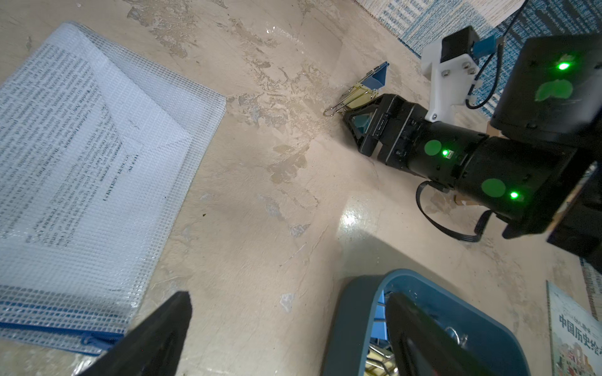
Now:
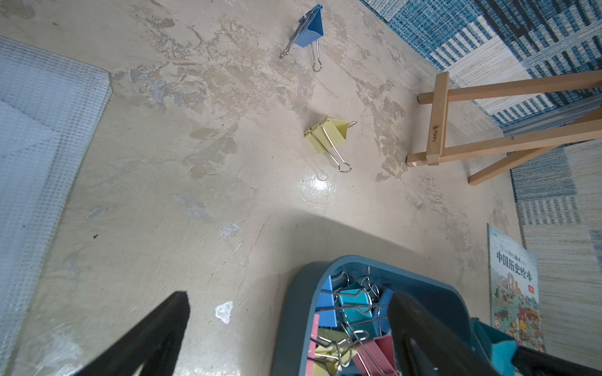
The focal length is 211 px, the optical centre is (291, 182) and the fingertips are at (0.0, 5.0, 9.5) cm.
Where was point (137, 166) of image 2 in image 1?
[236, 167]
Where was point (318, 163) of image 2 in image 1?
[372, 187]
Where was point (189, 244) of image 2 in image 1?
[266, 236]
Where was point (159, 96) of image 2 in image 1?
[255, 117]
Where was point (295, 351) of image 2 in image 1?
[353, 352]
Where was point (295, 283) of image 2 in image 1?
[349, 291]
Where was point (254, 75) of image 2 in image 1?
[323, 107]
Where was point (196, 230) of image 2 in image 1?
[272, 225]
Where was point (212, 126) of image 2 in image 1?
[290, 144]
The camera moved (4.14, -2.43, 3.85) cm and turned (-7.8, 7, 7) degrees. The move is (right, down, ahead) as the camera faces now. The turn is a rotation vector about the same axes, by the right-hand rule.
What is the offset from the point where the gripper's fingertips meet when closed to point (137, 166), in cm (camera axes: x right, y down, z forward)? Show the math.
Match in image 1: (236, 167)
Lens distortion: small
Corrected for the turn = (236, 167) rotated by (7.8, -7, -7) degrees = (203, 145)
Shift in x = 203 - 137 = 66 px
Pixels from centre = 203 - 291 = -88 px
Depth = (focal length · move right - pixels from centre · move ahead) / shift = (211 · 4.14 - (-88) · 3.85) / 66 = (873.54 - (-338.8)) / 66 = 1212.34 / 66 = 18.4 cm
Right of the camera = (x - centre x) · depth / focal length = (137 - 291) · 18.4 / 211 = -13.4 cm
Down from the camera = (y - centre y) · depth / focal length = (166 - 182) · 18.4 / 211 = -1.4 cm
Offset = (right, down, depth) - fingertips = (-13.4, -1.4, 18.4) - (0.0, 5.0, 9.5) = (-13.4, -6.4, 8.9) cm
Between the fingers? no
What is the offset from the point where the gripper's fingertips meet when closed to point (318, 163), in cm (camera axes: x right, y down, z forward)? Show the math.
Match in image 1: (372, 187)
Lens distortion: small
Corrected for the turn = (372, 187) rotated by (7.8, -7, -7) degrees = (342, 150)
Shift in x = 342 - 318 = 24 px
Pixels from centre = 342 - 291 = 51 px
Depth = (focal length · move right - pixels from centre · move ahead) / shift = (211 · 4.14 - 51 · 3.85) / 24 = (873.54 - 196.35) / 24 = 677.19 / 24 = 28.2 cm
Right of the camera = (x - centre x) · depth / focal length = (318 - 291) · 28.2 / 211 = 3.6 cm
Down from the camera = (y - centre y) · depth / focal length = (163 - 182) · 28.2 / 211 = -2.5 cm
Offset = (right, down, depth) - fingertips = (3.6, -2.5, 28.2) - (0.0, 5.0, 9.5) = (3.6, -7.5, 18.7) cm
Between the fingers? no
